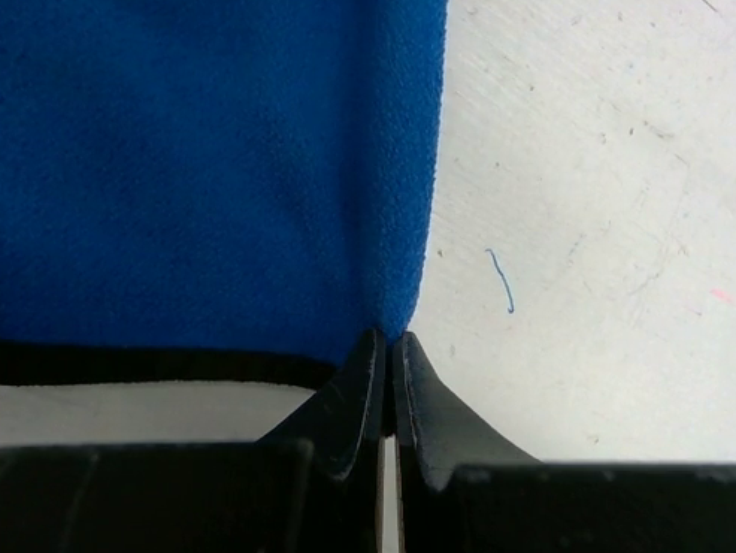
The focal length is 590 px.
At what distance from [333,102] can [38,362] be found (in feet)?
0.330

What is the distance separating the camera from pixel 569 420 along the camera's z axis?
212mm

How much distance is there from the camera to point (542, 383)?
207 mm

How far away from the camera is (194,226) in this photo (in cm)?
15.8

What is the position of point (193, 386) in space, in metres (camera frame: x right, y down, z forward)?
(-0.049, 0.031, 0.167)

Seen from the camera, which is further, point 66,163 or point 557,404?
point 557,404

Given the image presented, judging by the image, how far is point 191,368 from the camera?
0.535 ft

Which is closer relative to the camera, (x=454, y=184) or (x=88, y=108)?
(x=88, y=108)

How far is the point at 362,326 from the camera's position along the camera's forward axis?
6.08 inches

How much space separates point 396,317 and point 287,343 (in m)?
0.036

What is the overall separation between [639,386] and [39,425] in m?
0.202

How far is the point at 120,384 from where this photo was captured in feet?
0.525

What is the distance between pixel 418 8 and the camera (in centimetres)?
14.4

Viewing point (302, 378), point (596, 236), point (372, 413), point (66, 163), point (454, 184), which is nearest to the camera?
point (372, 413)

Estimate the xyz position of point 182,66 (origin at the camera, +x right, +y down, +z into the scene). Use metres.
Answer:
(-0.048, -0.055, 0.155)

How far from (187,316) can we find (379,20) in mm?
92

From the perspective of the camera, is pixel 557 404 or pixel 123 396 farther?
pixel 557 404

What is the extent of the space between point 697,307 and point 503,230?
0.320ft

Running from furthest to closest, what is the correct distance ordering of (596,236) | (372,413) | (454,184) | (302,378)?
(596,236), (454,184), (302,378), (372,413)

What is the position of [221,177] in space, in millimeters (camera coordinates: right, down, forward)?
(-39, -27, 159)

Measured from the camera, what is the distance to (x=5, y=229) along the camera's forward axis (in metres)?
0.146

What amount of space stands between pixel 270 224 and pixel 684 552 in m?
0.140

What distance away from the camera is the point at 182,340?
0.529 ft
